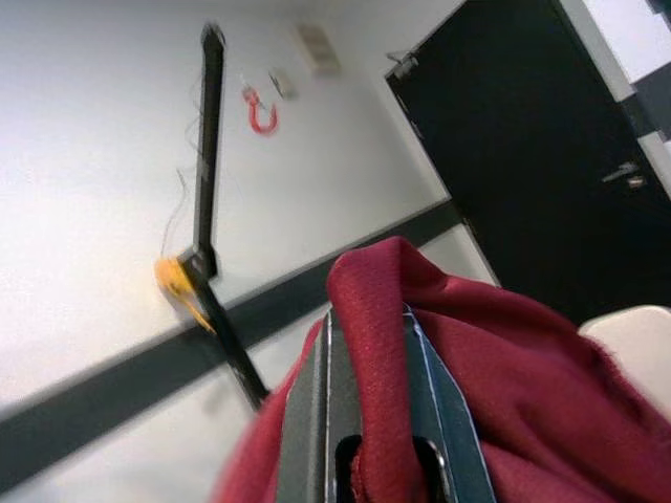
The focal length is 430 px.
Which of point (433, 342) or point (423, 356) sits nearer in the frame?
point (423, 356)

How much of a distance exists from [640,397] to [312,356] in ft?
0.330

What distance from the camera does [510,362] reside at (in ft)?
0.318

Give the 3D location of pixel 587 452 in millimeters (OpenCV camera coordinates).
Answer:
(53, 41, 89)

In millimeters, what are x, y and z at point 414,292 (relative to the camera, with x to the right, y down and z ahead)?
(22, 11, 117)

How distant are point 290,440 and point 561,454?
0.060 metres

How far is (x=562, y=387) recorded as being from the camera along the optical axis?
0.097 metres

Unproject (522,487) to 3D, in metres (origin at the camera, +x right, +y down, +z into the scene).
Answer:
(0.035, 0.044, 0.081)

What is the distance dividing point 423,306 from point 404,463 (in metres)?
0.060

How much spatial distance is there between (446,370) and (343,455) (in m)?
0.025

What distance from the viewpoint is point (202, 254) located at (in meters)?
1.108

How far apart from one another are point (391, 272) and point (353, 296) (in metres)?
0.011

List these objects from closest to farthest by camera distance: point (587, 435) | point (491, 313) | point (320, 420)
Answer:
point (320, 420)
point (587, 435)
point (491, 313)

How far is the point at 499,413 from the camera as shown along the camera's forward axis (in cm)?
8.8

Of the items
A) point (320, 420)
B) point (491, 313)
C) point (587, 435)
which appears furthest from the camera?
point (491, 313)

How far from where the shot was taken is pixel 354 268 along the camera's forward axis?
8.7 cm

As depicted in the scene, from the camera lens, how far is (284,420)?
0.069 metres

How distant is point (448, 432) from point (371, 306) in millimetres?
25

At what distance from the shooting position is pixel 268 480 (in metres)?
0.094

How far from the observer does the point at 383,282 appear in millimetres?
84

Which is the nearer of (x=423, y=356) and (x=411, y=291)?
(x=423, y=356)

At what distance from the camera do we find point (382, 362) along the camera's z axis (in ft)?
0.233
